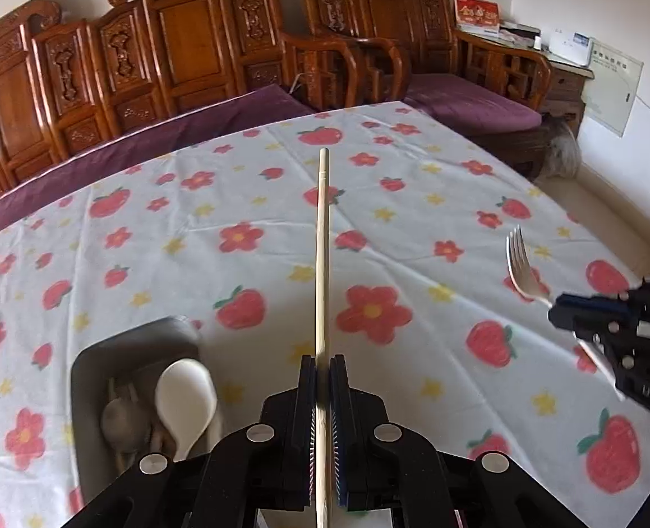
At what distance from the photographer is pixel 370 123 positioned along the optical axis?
2.072ft

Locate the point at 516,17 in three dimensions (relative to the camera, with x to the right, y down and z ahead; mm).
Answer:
(1081, -1421, 1357)

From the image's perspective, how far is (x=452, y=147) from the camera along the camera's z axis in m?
0.557

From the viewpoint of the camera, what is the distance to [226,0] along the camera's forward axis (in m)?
0.929

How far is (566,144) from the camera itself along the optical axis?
53.50 inches

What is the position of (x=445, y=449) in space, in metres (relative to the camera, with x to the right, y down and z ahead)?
(0.092, 0.140, 0.224)

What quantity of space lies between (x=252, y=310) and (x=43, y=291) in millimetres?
314

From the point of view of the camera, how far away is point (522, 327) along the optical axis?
0.973ft

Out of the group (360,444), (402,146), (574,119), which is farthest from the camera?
(574,119)

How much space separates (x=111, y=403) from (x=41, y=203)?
2.856 feet

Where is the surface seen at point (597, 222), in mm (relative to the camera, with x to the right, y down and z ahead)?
(1276, -213, 1238)

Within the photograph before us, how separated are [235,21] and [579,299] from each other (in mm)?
1299

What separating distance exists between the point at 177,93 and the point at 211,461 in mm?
1274

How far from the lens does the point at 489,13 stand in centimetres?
123.4

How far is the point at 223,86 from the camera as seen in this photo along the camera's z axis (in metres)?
1.091

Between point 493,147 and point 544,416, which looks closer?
point 544,416

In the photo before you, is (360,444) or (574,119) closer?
(360,444)

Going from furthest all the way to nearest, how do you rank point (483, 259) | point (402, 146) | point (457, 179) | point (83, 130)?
point (83, 130)
point (402, 146)
point (457, 179)
point (483, 259)

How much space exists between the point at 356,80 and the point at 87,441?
32.41 inches

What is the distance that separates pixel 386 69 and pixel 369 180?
61.5 centimetres

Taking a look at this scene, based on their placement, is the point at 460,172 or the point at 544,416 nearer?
the point at 544,416

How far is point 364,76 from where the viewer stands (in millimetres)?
729

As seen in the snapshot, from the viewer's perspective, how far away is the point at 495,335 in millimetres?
293
